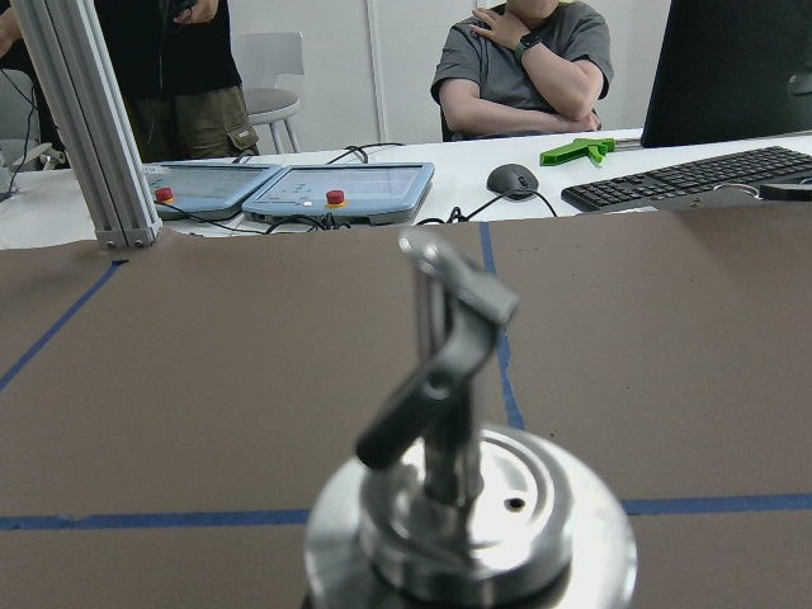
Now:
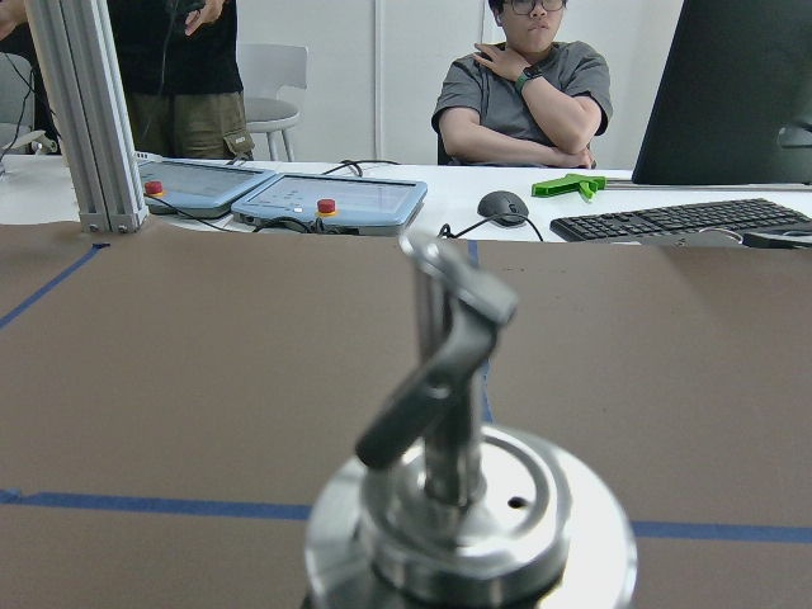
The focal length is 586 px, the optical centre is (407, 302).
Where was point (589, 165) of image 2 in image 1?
[595, 129]
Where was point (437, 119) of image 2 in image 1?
[437, 91]
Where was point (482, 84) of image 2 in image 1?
[481, 52]
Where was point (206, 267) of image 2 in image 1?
[223, 274]
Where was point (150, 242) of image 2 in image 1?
[166, 255]
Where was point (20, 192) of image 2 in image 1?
[35, 210]
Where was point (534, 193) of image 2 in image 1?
[543, 162]
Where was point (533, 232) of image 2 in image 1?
[544, 205]
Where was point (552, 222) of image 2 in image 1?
[563, 191]
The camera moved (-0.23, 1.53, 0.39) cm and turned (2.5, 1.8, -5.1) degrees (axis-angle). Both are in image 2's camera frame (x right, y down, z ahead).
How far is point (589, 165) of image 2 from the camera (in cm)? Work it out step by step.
Same point in image 1: (595, 129)
Lens distortion: small
With the camera's turn undone = (595, 129) rotated by (-2.5, -1.8, 5.1) degrees = (586, 174)
Disparity in y = 174 - 165 = 9 px, too small to triangulate
Depth ~ 150.0 cm
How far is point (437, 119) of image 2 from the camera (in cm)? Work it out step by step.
Same point in image 1: (437, 91)
Lens distortion: small
With the camera's turn undone = (437, 91) rotated by (-2.5, -1.8, 5.1) degrees = (435, 122)
Disparity in y = 122 - 119 = 3 px, too small to triangulate
Depth ~ 156.8 cm
